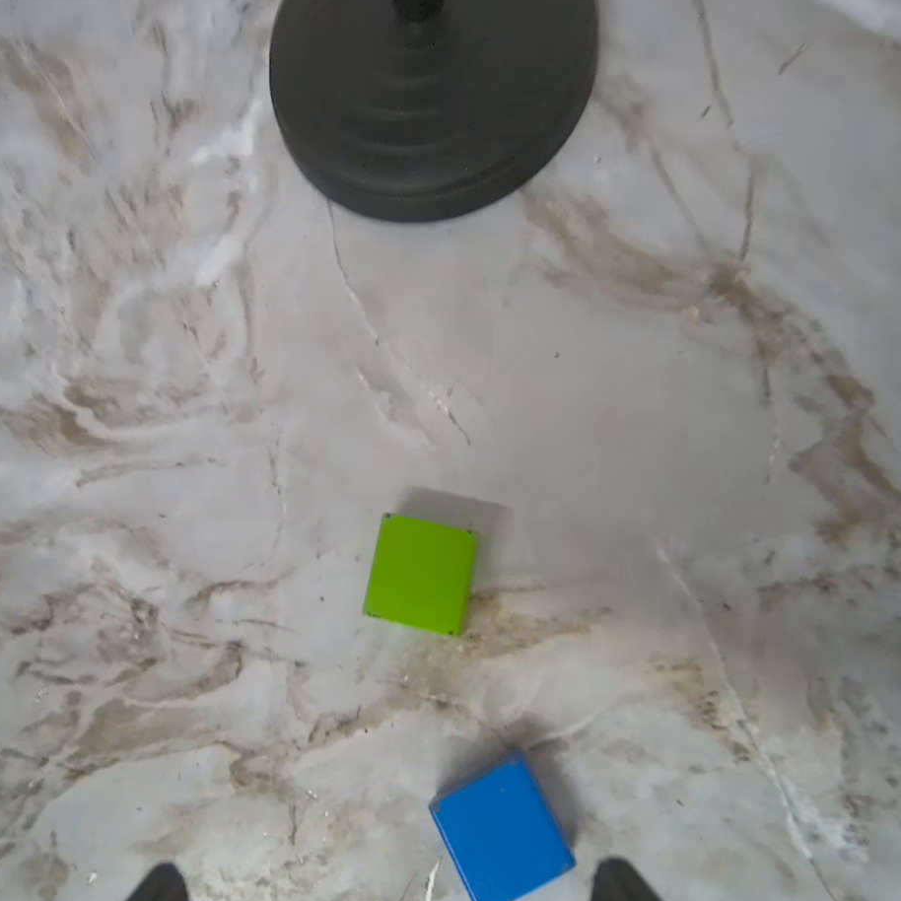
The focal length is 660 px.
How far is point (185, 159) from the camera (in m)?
0.253
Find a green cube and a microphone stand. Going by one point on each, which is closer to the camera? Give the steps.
Green cube: at (421, 571), depth ≈ 19.6 cm
Microphone stand: at (431, 78), depth ≈ 21.8 cm
Compare the depths: 19.6 < 21.8
Closer: green cube
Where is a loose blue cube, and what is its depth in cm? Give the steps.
Position in the image: (505, 832)
Opposite edges: (451, 857), (550, 809)
Apparent span = √((550 - 451)² + (857 - 809)²) = 110 px
Physical span ≈ 3.0 cm
Depth = focal length · physical span / apparent span = 660 · 3.0 / 110 = 18.0 cm
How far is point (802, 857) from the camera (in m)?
0.178
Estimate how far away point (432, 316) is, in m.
0.223
